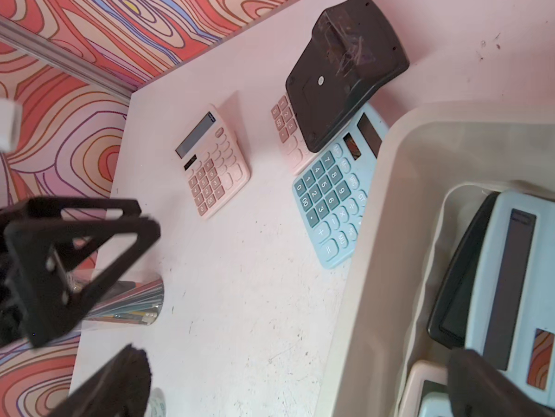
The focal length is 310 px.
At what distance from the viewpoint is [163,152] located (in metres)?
0.675

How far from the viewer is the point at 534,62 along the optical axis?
262 millimetres

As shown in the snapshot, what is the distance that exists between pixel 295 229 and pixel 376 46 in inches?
8.74

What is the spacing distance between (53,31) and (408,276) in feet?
2.785

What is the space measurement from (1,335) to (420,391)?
0.911 ft

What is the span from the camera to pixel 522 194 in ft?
0.644

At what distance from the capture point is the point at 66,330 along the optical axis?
212 millimetres

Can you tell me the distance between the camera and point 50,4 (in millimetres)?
627

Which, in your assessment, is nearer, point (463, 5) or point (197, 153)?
point (463, 5)

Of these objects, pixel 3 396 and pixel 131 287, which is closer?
pixel 131 287

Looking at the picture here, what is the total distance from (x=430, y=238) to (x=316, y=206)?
0.474 ft

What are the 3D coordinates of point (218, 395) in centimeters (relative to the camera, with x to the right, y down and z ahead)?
(-7.7, 23.1, 43.8)

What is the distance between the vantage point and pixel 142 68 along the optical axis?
0.779m

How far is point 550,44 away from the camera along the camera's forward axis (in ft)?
0.843

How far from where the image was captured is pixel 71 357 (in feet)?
2.468

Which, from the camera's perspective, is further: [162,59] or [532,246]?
[162,59]

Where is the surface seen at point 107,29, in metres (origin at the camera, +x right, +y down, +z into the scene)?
(-0.355, -0.354, 0.672)

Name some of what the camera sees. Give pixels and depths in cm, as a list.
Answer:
- shiny pencil cup (129, 302): 53.7 cm
- off-white storage box (359, 297): 18.2 cm
- blue calculator (331, 192): 35.5 cm
